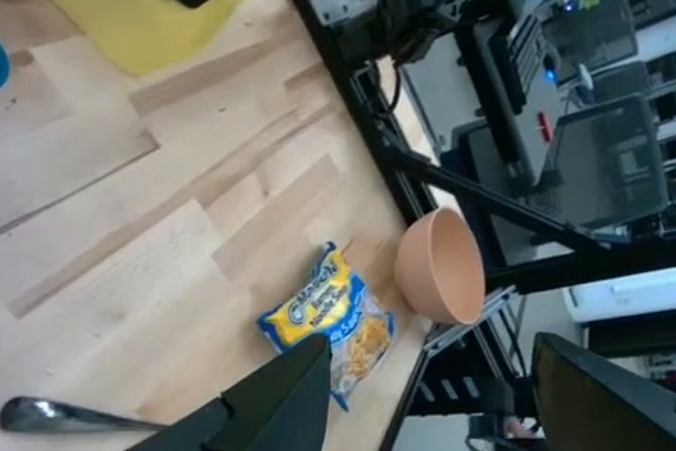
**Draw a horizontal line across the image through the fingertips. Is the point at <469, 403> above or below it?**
below

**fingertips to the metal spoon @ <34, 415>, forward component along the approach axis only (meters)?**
0.129 m

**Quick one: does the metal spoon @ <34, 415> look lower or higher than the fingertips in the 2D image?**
lower

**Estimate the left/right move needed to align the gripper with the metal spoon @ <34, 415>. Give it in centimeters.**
20.7 cm left

